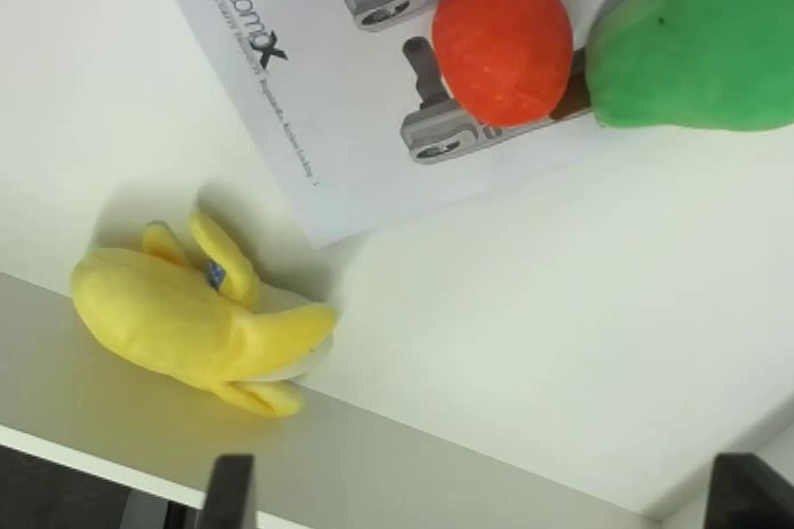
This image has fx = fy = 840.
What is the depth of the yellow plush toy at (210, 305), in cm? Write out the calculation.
Actual span: about 12.0 cm
Edge pixels: (89, 254), (322, 353)
Apparent span = sqrt((322 - 89)^2 + (353 - 254)^2) = 253 px
Distance from the camera = focal length * actual span / apparent span = 840 * 12.0 / 253 = 39.8 cm
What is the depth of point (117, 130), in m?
0.378
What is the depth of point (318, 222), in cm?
39.5
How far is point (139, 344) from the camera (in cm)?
39.4
